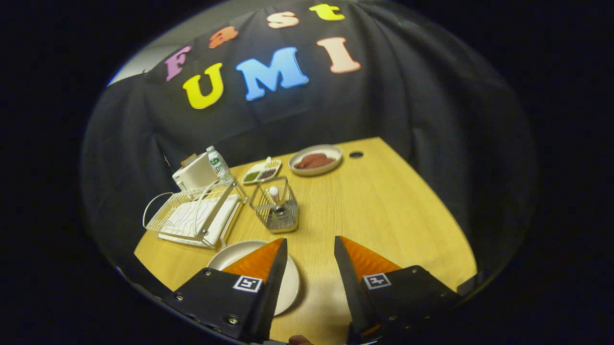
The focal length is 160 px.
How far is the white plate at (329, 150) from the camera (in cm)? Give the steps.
Actual span ≈ 20.3 cm
Edges: (289, 166), (341, 154)
Apparent span = √((341 - 289)² + (166 - 154)²) = 53 px
Distance = focal length · actual span / apparent span = 160 · 20.3 / 53 = 61.3 cm
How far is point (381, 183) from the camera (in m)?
0.385
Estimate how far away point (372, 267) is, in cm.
8.4
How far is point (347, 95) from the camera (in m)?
0.656
